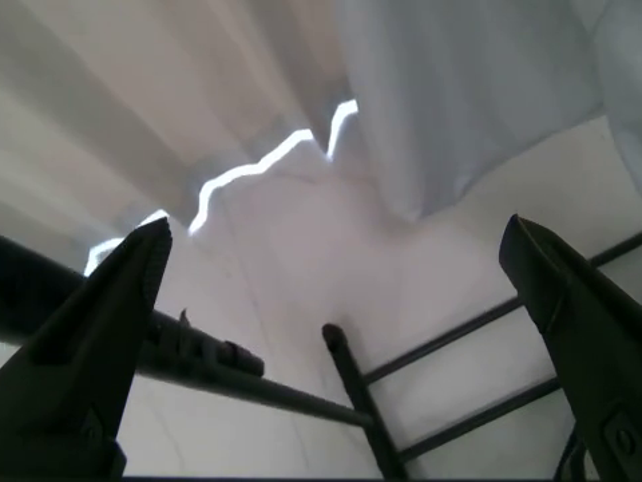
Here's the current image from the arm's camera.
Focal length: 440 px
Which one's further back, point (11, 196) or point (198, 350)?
point (11, 196)
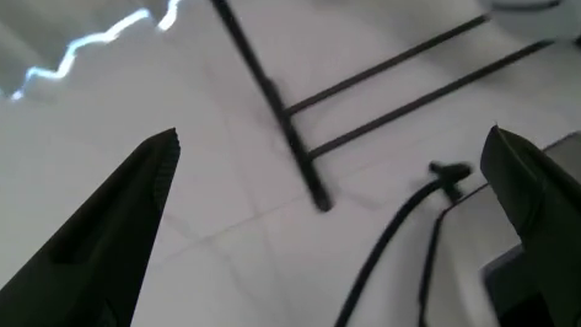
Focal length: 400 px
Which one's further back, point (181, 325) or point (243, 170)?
point (243, 170)
